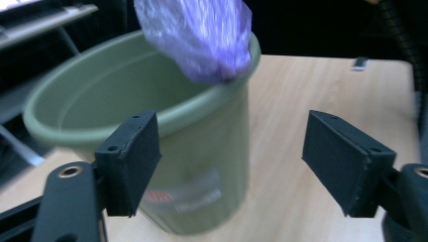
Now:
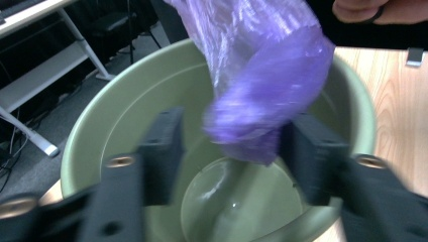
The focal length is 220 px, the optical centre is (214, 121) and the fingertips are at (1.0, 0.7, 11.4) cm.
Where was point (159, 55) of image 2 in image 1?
[115, 45]
